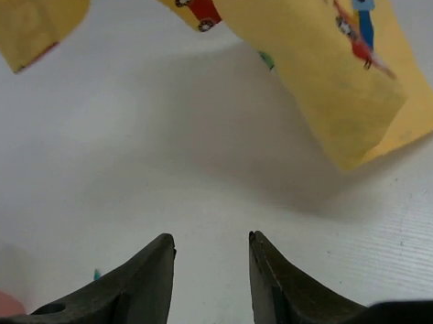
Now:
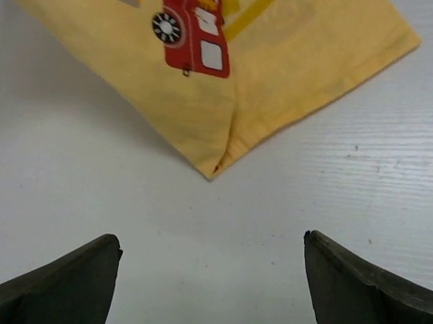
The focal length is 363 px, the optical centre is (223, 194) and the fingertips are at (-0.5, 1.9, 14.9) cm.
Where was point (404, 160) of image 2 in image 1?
[430, 191]
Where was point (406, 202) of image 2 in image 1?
[430, 219]
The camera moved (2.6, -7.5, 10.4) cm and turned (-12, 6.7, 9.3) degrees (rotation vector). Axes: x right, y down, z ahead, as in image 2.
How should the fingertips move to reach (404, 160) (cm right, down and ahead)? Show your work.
Match in image 1: (430, 191)
Lens distortion: small
Corrected for the turn = (430, 191) rotated by (12, -6.7, -9.3) degrees = (374, 87)
Parallax in y = 87 − 160 = -73 px
Pixels from centre = 87 − 194 = -107 px
Depth = (focal length × move down − pixels from centre × move ahead) / parallax = (363 × (-7.5) − (-107) × 10.4) / (-73) = (-2722.5 − (-1112.8)) / (-73) = -1609.7 / (-73) = 22.1 cm
Right of the camera = (x − centre x) × depth / focal length = (404 − 223) × 22.1 / 363 = 11.0 cm
Down from the camera = (y − centre y) × depth / focal length = (160 − 194) × 22.1 / 363 = -2.1 cm
From the fingertips = (right, down, depth) − fingertips = (11.0, -2.1, 22.1) − (-0.5, 1.9, 14.9) = (11.5, -4.0, 7.2) cm
Is that point where the fingertips would close? no
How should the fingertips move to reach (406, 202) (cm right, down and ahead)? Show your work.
Match in image 1: (430, 219)
Lens distortion: small
Corrected for the turn = (430, 219) rotated by (12, -6.7, -9.3) degrees = (375, 114)
Parallax in y = 114 − 202 = -88 px
Pixels from centre = 114 − 194 = -80 px
Depth = (focal length × move down − pixels from centre × move ahead) / parallax = (363 × (-7.5) − (-80) × 10.4) / (-88) = (-2722.5 − (-832)) / (-88) = -1890.5 / (-88) = 21.5 cm
Right of the camera ≈ 11.0 cm
Down from the camera ≈ 0.5 cm
From the fingertips = (right, down, depth) − fingertips = (11.0, 0.5, 21.5) − (-0.5, 1.9, 14.9) = (11.5, -1.4, 6.6) cm
Is that point where the fingertips would close? no
